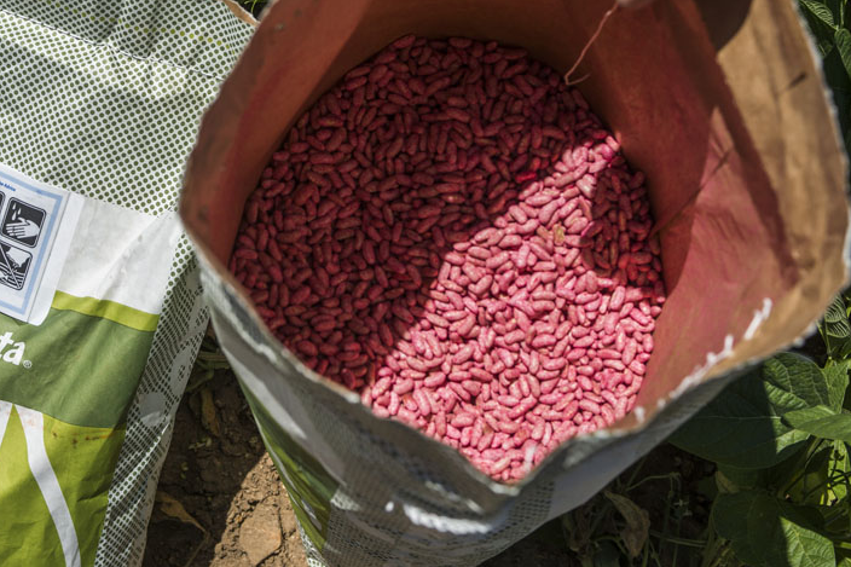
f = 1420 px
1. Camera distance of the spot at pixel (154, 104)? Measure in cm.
100.2 centimetres
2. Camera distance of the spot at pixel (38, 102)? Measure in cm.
100.0 centimetres
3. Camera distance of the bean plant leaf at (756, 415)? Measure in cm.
100.8 centimetres
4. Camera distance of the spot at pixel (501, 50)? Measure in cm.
109.0 centimetres
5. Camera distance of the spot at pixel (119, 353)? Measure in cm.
100.7 centimetres
